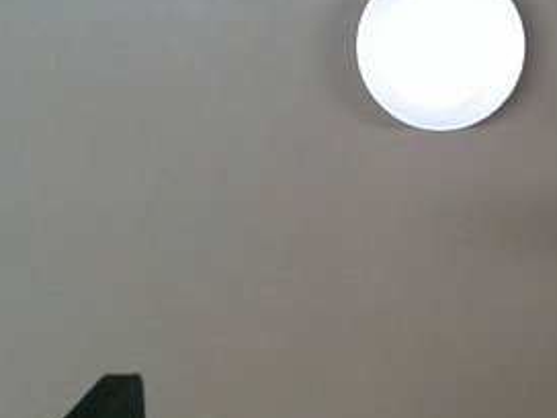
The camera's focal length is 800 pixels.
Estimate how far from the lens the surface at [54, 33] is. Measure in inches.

The depth is 25.3 in.

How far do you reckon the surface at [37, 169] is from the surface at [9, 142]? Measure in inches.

Around 1.2 in.

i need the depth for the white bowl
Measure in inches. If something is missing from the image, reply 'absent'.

About 22.7 in.

